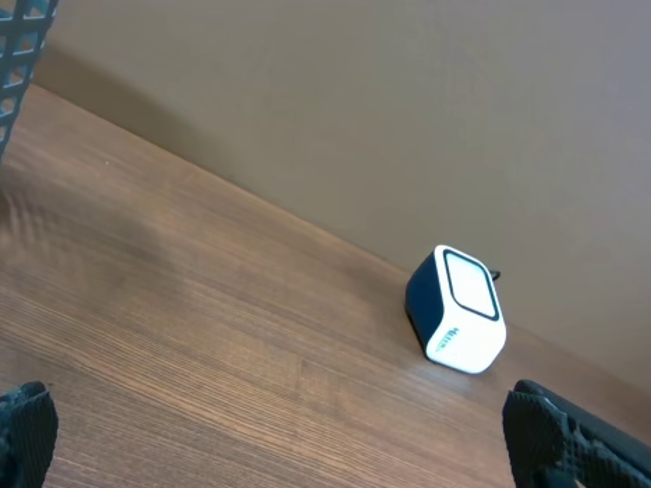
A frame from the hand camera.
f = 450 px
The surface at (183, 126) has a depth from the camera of 57.7cm.
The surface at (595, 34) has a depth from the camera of 52.9cm.
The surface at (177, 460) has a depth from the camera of 25.5cm.
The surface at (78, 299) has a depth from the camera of 31.0cm.
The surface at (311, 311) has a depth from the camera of 45.7cm.
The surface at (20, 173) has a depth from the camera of 38.7cm.
